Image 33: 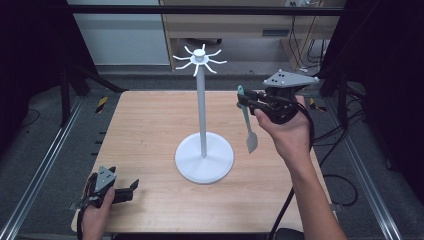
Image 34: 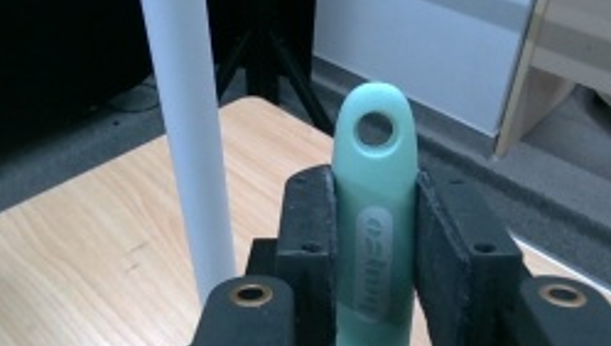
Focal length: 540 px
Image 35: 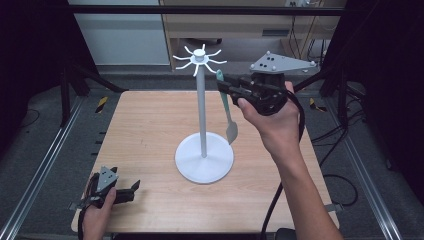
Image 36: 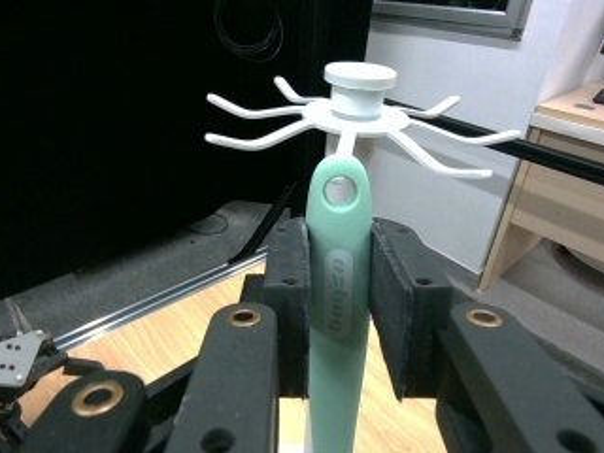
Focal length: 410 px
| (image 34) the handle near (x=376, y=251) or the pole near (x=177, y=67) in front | handle |
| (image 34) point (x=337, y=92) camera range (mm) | 1942 |
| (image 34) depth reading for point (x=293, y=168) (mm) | 648 |
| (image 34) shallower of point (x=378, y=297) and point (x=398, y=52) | point (x=378, y=297) |
